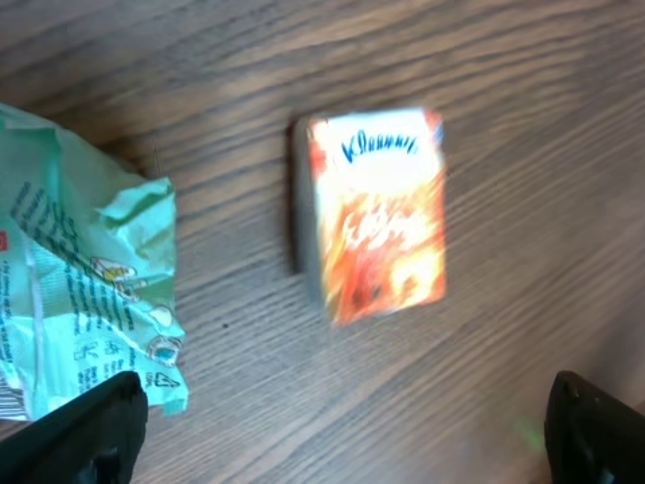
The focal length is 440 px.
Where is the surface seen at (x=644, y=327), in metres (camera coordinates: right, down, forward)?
(0.238, 0.063, 0.317)

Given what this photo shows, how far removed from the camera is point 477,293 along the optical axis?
23.6 centimetres

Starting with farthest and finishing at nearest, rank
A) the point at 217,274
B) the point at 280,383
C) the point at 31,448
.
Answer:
the point at 280,383 → the point at 217,274 → the point at 31,448

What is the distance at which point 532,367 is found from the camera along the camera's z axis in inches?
11.04

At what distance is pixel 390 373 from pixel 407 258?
0.09m

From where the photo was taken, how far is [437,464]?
277 millimetres

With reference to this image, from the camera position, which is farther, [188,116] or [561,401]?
[188,116]

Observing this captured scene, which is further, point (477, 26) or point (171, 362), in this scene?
point (477, 26)

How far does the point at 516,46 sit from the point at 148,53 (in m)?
0.15

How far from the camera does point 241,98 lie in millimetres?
154

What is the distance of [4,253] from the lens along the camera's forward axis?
0.11 meters

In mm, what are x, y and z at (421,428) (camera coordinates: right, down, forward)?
(59, 111, 257)

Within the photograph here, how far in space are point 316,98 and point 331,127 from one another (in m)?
0.02

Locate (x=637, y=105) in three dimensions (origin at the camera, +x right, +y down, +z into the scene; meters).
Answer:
(0.171, -0.074, 0.233)

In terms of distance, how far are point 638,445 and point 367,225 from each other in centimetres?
10.8

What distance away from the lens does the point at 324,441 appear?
0.756 ft

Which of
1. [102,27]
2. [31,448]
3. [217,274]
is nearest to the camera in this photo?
[31,448]

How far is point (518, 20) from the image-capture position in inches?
7.33

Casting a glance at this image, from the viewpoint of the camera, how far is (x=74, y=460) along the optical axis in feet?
0.22

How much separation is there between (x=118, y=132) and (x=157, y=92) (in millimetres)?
18

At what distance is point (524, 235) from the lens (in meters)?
0.23

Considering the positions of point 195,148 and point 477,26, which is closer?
point 195,148

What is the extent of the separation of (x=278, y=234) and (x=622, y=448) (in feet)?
0.44
